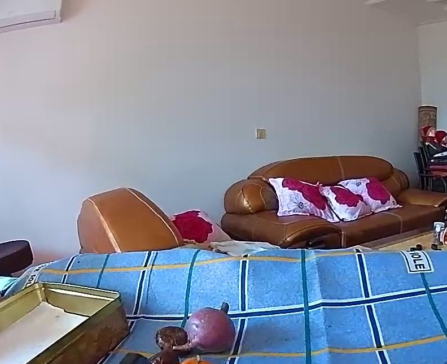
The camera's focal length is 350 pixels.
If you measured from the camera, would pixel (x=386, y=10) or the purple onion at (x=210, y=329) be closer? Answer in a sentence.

Comparing pixel (x=386, y=10) with the purple onion at (x=210, y=329), the nearer to the camera is the purple onion at (x=210, y=329).

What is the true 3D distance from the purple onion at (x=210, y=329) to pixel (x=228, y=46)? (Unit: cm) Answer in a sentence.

Measured point to point, the purple onion at (x=210, y=329) and pixel (x=228, y=46) are 292.7 cm apart.

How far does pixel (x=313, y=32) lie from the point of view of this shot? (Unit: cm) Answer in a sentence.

Pixel (x=313, y=32) is at a depth of 328.8 cm.

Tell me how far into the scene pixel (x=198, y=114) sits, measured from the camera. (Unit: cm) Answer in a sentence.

The camera is separated from pixel (x=198, y=114) by 285.0 cm.

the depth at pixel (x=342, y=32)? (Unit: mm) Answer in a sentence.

The estimated depth of pixel (x=342, y=32) from the camera is 3451 mm.

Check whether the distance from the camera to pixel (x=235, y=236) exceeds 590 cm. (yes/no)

no

